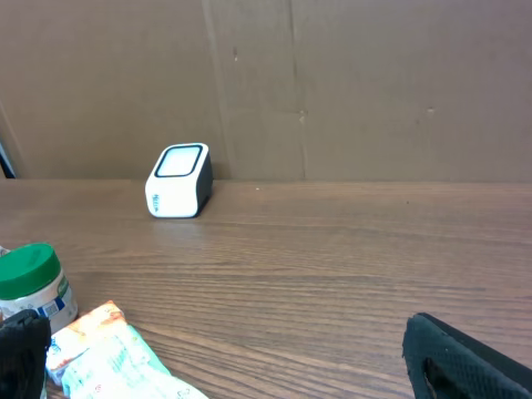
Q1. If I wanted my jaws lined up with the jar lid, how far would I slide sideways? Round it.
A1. left 20 cm

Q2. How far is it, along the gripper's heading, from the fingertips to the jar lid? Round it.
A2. 21 cm

